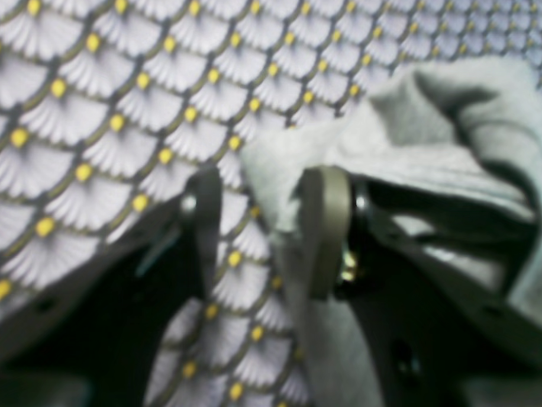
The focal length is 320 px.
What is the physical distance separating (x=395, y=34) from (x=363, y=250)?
0.204m

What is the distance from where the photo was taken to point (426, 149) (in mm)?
184

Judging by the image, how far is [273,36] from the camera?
19.0cm

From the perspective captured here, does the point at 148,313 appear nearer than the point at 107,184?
Yes

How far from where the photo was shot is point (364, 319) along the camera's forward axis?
0.310 feet

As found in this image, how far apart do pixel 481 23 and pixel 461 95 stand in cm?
15.2

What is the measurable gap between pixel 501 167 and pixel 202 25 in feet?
0.573

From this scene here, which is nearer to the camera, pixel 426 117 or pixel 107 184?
pixel 107 184

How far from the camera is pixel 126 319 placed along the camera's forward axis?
2.88 inches

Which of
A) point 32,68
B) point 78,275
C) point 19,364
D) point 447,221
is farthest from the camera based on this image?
point 447,221

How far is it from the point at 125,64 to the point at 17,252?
9.6 centimetres

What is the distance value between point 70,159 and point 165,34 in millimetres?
78

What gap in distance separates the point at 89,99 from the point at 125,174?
0.038m

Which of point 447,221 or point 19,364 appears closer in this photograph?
point 19,364

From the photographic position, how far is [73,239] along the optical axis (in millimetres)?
134

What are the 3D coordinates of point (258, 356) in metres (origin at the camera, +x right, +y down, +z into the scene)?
(-0.006, 0.076, 0.158)

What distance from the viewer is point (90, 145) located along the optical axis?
143mm

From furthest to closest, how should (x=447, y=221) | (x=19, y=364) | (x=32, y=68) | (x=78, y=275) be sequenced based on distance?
(x=447, y=221), (x=32, y=68), (x=78, y=275), (x=19, y=364)

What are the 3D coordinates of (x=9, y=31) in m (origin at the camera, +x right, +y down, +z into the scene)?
(-0.111, -0.073, 0.133)

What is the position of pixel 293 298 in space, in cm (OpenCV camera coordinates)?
(1.1, 4.7, 16.0)

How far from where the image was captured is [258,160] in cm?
16.4

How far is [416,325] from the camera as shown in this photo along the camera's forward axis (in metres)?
0.072

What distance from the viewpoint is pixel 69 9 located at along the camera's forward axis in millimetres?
144
